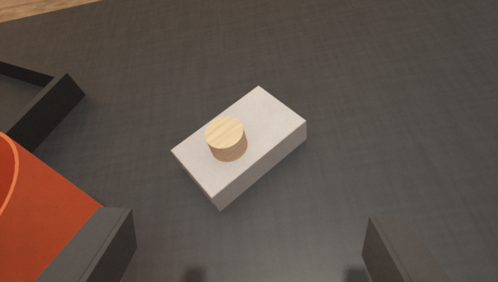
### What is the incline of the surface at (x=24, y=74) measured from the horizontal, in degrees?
90 deg.

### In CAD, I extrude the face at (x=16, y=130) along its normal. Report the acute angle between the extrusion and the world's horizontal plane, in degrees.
0 deg.

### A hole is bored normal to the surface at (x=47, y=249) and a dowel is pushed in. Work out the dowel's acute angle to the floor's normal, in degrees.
90 deg.

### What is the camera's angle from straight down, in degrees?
36 deg.

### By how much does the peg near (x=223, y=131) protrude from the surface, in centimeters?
1.6 centimetres.

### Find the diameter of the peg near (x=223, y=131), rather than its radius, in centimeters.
2.4 centimetres.

